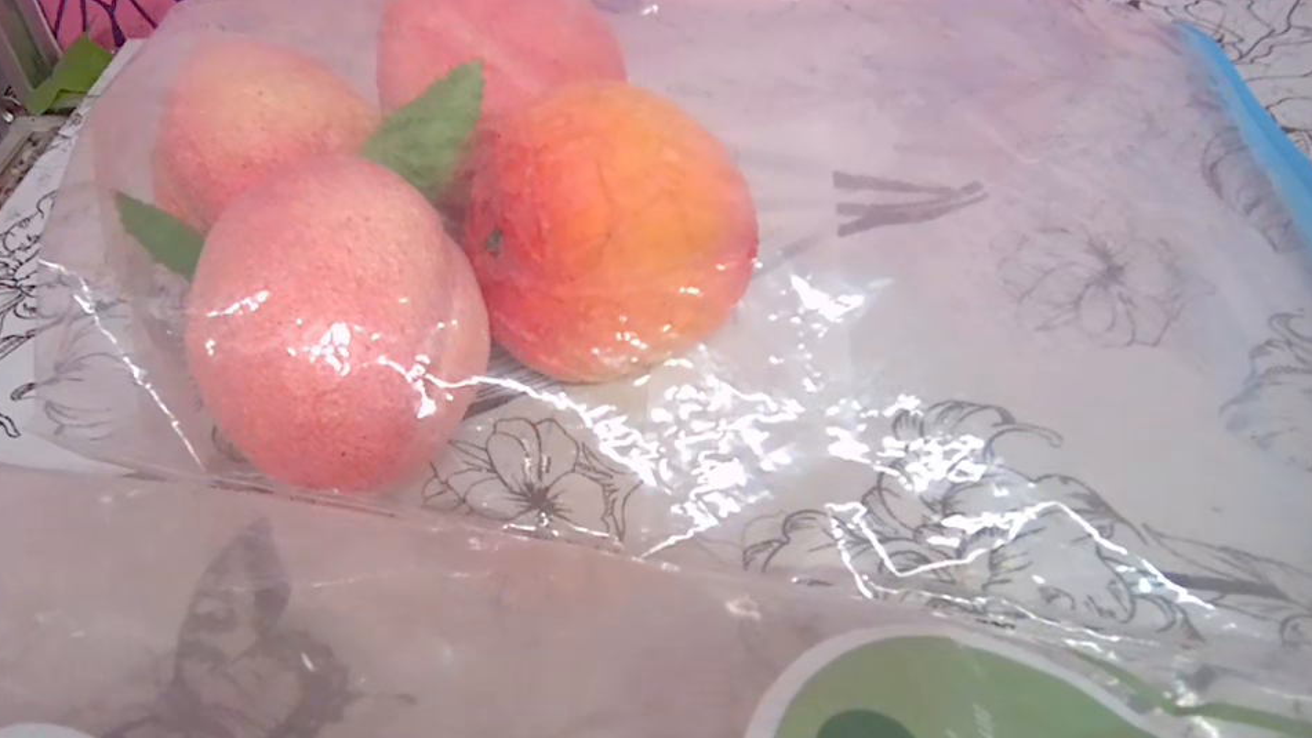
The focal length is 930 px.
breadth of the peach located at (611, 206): 68 mm.
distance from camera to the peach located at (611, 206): 209 mm.
